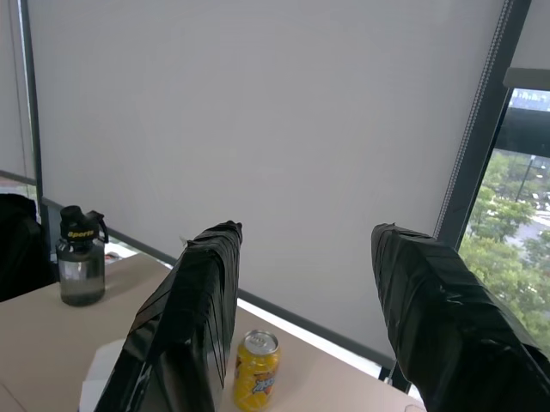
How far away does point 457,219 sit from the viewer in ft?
1.82

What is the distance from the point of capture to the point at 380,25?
567mm

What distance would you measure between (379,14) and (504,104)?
24.6 cm

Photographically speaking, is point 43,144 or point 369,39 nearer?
point 369,39

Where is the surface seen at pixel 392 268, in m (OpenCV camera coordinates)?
(0.030, 0.015, 0.084)

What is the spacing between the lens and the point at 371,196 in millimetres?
630

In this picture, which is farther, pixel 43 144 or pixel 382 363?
pixel 43 144

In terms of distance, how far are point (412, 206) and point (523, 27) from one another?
29.9cm

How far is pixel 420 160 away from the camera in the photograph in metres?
0.58

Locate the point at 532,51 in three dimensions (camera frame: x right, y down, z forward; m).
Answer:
(0.363, -0.218, 0.470)

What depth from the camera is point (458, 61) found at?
0.52 meters

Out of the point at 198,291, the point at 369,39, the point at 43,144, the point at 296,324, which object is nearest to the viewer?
the point at 198,291

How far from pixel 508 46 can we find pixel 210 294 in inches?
23.39

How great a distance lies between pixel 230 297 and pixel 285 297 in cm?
70.9

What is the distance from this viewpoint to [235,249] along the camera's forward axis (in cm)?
9.3

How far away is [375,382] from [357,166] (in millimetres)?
376

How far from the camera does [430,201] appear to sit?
579 mm

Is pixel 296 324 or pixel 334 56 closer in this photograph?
pixel 334 56

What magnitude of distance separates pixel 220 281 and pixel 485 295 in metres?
0.05

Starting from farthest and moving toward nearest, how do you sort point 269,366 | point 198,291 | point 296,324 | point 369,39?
point 296,324 → point 369,39 → point 269,366 → point 198,291

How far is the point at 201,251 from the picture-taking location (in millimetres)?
73

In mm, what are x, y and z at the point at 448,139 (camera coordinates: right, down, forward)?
(286, -110, 549)

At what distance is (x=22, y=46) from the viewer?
1033mm
